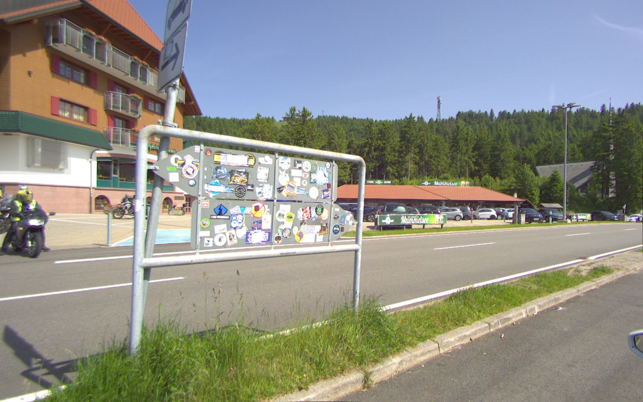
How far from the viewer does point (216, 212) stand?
232 centimetres

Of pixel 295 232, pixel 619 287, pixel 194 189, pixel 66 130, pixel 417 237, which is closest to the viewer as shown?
pixel 194 189

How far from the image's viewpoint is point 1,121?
19.7 metres

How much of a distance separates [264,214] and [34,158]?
26.8 metres

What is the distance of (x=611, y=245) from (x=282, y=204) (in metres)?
14.8

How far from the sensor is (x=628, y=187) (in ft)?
216

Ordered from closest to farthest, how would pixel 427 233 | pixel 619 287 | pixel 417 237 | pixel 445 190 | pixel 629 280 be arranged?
pixel 619 287, pixel 629 280, pixel 417 237, pixel 427 233, pixel 445 190

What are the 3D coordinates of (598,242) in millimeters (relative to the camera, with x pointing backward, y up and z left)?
(-13405, -1514, -11174)

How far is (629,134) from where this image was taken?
6691cm

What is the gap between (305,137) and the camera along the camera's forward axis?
6820cm

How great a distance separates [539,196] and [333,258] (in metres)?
79.1

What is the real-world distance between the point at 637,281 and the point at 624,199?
83.3 m

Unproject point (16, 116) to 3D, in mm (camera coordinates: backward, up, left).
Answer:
(-20025, 5097, 18641)

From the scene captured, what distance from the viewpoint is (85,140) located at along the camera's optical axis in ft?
79.9

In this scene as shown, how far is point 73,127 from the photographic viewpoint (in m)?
23.8

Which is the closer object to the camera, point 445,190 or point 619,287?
point 619,287

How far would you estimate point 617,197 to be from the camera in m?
68.0

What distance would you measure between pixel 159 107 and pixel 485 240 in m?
13.6

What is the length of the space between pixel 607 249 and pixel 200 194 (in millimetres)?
13869

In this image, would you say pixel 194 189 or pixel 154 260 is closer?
pixel 194 189

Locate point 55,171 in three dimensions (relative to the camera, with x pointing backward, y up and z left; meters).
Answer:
(-22.83, 2.15, 18.59)

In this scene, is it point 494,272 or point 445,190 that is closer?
point 494,272

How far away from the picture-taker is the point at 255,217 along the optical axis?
2494 millimetres
